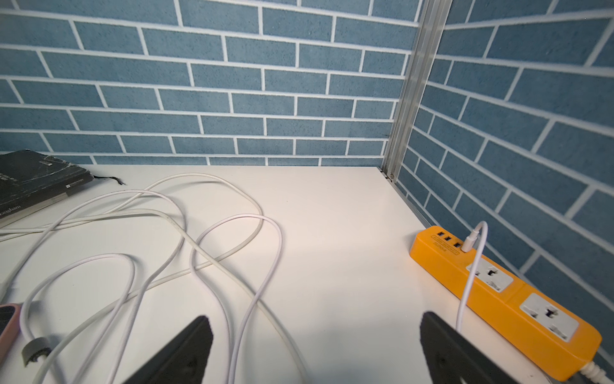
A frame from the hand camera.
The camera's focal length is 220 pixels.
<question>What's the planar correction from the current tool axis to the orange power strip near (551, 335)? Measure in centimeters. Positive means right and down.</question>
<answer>(20.6, 9.2)</answer>
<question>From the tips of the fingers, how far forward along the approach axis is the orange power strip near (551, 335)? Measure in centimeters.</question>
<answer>5.6</answer>
